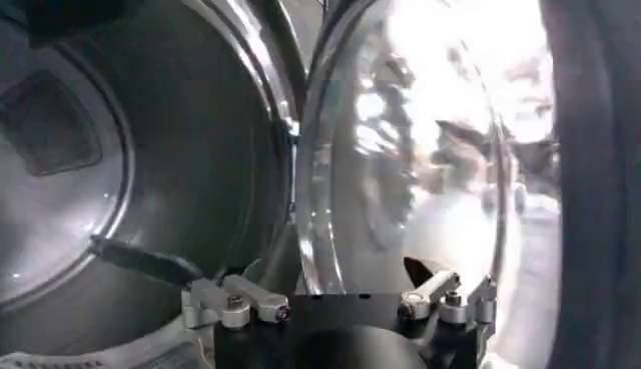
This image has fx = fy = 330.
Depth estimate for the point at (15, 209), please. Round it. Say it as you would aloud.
Eighty centimetres.

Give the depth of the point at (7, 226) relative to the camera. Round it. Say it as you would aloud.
Seventy-nine centimetres.

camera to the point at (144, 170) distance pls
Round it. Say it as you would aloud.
Ninety-four centimetres.

